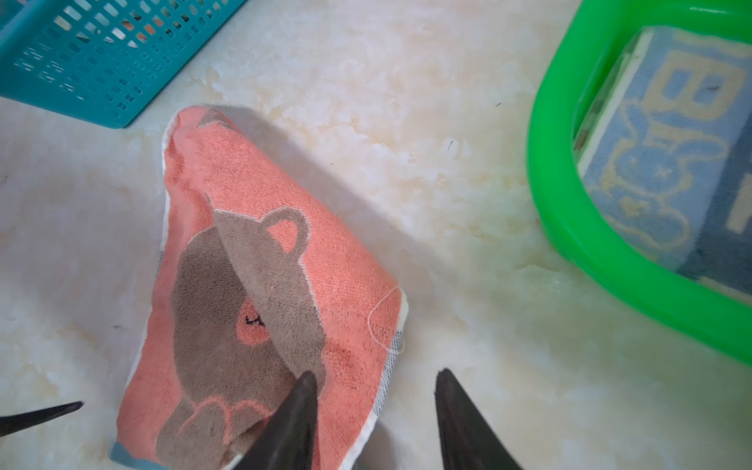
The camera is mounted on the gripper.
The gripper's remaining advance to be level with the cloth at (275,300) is 69 mm.
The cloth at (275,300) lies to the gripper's left.
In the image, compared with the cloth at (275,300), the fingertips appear lower.
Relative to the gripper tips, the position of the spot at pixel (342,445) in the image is lower.
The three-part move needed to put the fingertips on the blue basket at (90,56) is 241 mm left, 114 mm up and 208 mm forward.
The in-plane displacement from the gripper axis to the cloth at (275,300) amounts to 60 mm left and 21 mm down.
